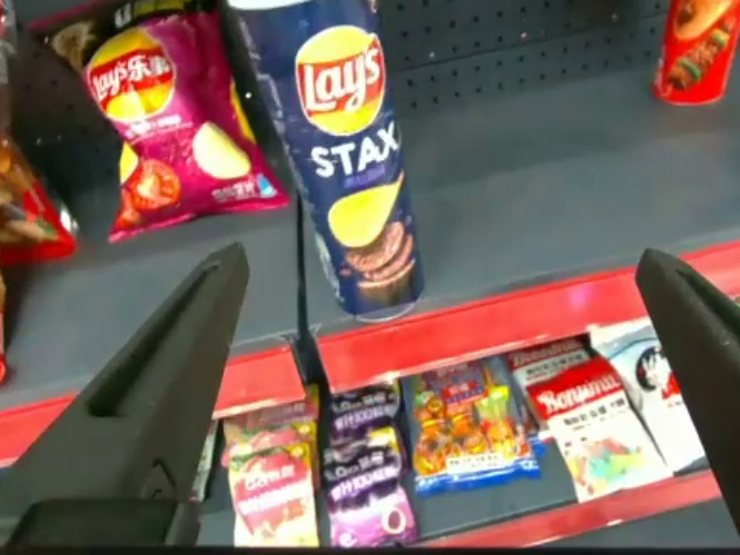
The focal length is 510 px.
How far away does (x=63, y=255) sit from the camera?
0.494 metres

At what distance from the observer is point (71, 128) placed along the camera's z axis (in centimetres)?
53.7

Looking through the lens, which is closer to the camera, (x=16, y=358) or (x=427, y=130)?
(x=16, y=358)

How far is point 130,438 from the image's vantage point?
77 mm

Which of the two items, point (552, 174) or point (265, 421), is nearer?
point (552, 174)

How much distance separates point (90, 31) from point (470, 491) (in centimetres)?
63.6

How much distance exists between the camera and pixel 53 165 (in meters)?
0.553

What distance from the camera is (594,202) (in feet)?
1.296

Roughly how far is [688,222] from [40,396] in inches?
18.42

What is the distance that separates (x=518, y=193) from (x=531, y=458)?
37.9 cm

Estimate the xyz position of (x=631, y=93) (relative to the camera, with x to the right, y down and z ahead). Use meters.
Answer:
(0.269, -0.190, 0.513)

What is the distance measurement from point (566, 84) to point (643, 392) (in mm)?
413

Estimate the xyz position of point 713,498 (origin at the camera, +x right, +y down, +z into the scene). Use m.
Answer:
(0.444, 0.287, 0.628)

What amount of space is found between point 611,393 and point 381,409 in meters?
0.315

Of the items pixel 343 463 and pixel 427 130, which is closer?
pixel 427 130

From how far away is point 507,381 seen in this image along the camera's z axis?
2.341 feet

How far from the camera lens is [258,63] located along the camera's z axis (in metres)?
0.247

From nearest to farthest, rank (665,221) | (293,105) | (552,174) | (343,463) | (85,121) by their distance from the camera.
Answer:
(293,105)
(665,221)
(552,174)
(85,121)
(343,463)

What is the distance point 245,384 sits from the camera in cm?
35.2

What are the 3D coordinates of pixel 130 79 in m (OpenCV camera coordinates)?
(-0.197, -0.163, 0.440)

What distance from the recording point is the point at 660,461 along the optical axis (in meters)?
0.623

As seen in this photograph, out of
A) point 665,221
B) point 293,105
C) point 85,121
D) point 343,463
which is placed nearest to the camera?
point 293,105

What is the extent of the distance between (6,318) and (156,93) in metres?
0.220
